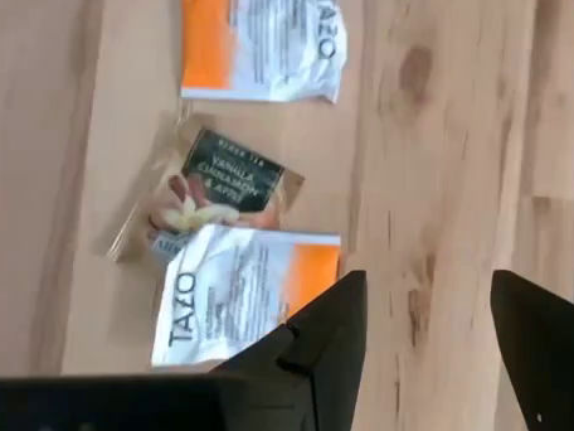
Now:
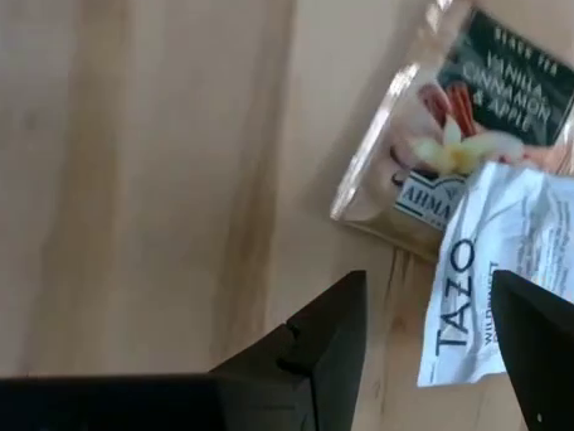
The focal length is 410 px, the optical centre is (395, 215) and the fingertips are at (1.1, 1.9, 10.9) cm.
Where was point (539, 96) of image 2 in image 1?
[250, 181]
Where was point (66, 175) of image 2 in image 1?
out of view
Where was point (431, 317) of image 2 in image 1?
[162, 321]
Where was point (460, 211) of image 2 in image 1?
[181, 255]
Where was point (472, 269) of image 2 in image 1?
[194, 291]
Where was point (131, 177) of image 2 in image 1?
out of view
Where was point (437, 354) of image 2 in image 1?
[170, 345]
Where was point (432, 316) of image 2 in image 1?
[163, 321]
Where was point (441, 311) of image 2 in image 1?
[172, 318]
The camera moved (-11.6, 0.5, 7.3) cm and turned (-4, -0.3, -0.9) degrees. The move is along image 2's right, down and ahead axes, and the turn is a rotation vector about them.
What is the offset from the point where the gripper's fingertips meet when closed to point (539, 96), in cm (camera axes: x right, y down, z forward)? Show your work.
In image 1: (250, 181)
Lens distortion: small
With the camera's turn undone = (250, 181) rotated by (4, 0.3, 0.9) degrees = (252, 150)
Disparity in x = 252 - 539 = -287 px
Pixels from centre = 252 - 395 = -143 px
Depth = (focal length × move right - pixels from centre × move ahead) / disparity = (410 × (-11.6) - (-143) × 7.3) / (-287) = (-4756 - (-1043.9)) / (-287) = -3712.1 / (-287) = 12.9 cm
Right of the camera = (x - centre x) × depth / focal length = (539 - 395) × 12.9 / 410 = 4.5 cm
Down from the camera = (y - centre y) × depth / focal length = (96 - 215) × 12.9 / 410 = -3.7 cm
Offset = (right, down, depth) - fingertips = (4.5, -3.7, 12.9) - (1.1, 1.9, 10.9) = (3.4, -5.6, 2.0) cm
Would the fingertips close on that exact spot? no
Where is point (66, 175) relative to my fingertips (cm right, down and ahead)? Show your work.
In image 1: out of view, so can't triangulate
Depth by eye ≈ 11.0 cm
Right of the camera ≈ -9.0 cm
Down from the camera ≈ -1.1 cm
Offset = (right, down, depth) - fingertips = (-9.0, -1.1, 11.0) - (1.1, 1.9, 10.9) = (-10.1, -3.0, 0.1) cm
Would the fingertips close on that exact spot? no
